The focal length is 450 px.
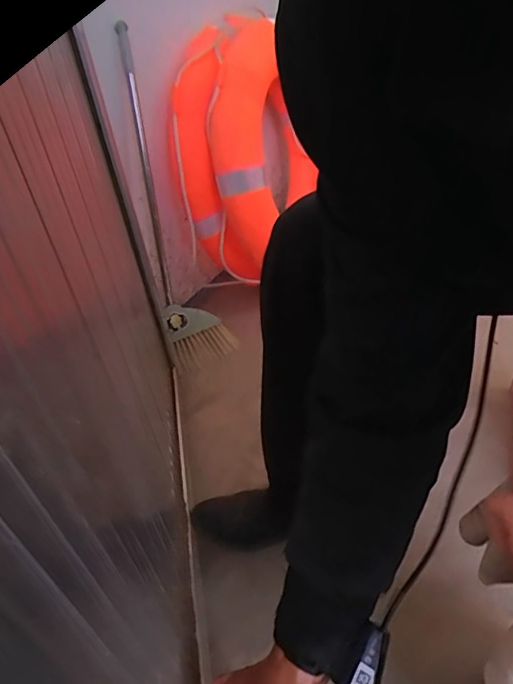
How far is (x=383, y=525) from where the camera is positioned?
39.5cm

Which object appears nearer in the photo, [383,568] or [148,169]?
[383,568]

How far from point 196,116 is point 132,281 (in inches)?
18.18

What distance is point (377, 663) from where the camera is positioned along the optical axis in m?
0.385

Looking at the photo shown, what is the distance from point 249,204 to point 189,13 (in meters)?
0.583

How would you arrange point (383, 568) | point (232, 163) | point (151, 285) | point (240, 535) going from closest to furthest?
point (383, 568)
point (240, 535)
point (151, 285)
point (232, 163)

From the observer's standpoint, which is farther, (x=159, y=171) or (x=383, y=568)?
(x=159, y=171)

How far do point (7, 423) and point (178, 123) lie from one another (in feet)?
3.172

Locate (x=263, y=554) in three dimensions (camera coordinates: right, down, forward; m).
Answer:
(0.010, 0.329, 0.697)

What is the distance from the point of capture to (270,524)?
28.49 inches

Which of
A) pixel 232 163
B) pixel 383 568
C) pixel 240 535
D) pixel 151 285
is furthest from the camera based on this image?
pixel 232 163

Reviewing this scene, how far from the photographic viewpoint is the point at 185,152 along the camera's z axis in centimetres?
102.5

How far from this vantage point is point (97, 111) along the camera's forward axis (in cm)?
73.2

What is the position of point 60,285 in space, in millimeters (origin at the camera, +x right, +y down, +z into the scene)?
(-209, -61, 481)

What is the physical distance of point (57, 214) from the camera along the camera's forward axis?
40.6 centimetres

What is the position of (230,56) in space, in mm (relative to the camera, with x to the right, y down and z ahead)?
(-59, -647, 1021)

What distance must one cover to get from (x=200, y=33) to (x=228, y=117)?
1.296 ft

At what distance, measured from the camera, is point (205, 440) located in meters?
0.914

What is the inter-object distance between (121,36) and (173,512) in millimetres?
932

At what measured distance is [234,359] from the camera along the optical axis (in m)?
1.138

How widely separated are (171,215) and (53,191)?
0.781 m

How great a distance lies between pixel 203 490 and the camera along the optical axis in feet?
2.688

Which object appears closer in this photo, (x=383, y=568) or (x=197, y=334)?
(x=383, y=568)
